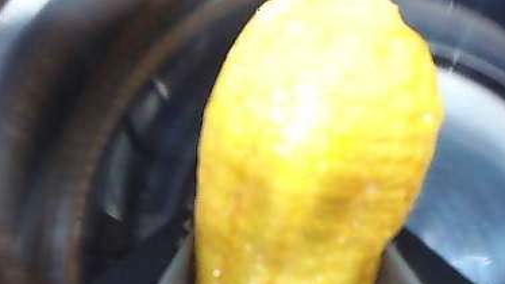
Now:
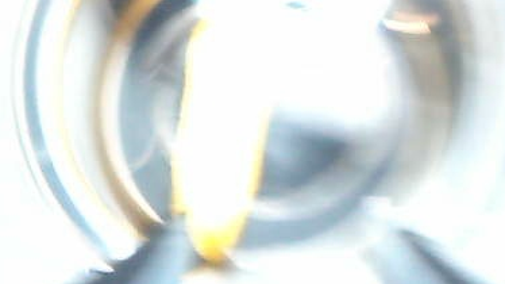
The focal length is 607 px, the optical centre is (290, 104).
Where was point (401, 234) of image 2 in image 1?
moved
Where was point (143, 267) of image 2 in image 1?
on the gripper
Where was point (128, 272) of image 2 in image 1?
on the gripper
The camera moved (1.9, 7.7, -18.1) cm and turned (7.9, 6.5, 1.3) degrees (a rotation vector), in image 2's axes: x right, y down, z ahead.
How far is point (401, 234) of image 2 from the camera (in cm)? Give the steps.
Same point in image 1: it moved, so can't triangulate
Estimated depth ≈ 11.2 cm
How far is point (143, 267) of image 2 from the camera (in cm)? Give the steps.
Same point in image 1: it moves with the camera, so can't triangulate
Estimated depth ≈ 9.7 cm
